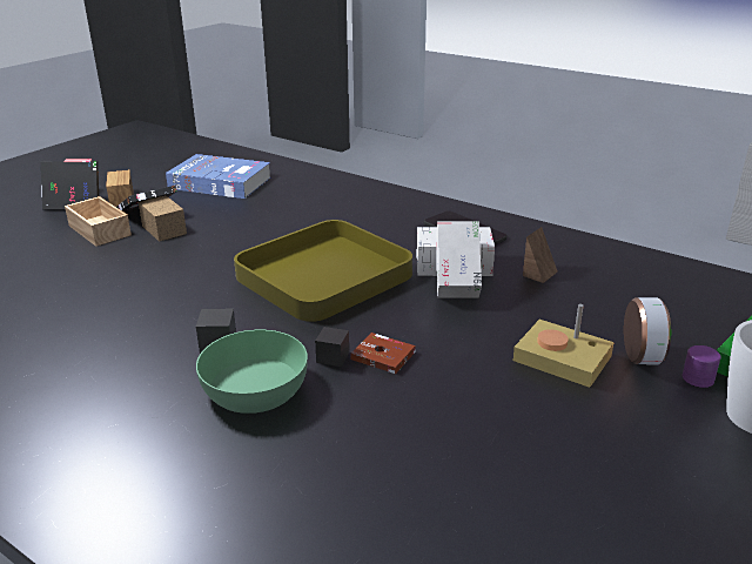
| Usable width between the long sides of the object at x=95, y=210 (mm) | 57 mm |
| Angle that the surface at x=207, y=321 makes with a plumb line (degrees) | 87 deg |
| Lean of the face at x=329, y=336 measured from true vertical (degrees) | 89 deg |
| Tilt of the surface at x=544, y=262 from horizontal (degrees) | 62 deg |
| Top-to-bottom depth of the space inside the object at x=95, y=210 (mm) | 35 mm |
